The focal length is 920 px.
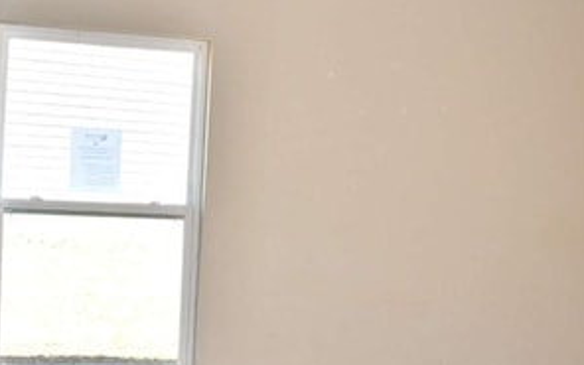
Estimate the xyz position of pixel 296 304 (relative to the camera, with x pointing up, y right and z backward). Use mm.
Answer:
(-540, 22, -4042)

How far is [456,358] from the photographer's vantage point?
427 centimetres

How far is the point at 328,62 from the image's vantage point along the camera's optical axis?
4047mm

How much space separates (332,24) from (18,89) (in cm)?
137

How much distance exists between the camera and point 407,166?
4175 millimetres

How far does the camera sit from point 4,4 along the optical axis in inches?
145

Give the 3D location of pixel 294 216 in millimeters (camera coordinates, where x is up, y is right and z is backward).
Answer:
(-147, 13, -4028)

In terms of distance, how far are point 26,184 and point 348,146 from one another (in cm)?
139

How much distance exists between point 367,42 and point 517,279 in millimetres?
1330

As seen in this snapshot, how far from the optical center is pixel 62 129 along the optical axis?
3756 mm

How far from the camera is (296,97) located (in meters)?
4.01

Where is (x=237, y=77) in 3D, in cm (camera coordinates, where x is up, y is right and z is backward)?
(45, -23, -394)

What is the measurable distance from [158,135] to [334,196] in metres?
0.83

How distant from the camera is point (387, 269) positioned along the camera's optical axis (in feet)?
13.7

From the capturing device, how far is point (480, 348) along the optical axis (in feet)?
14.1

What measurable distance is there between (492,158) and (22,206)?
2.13 meters

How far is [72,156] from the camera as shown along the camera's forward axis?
149 inches

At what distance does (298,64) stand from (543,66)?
1218 millimetres
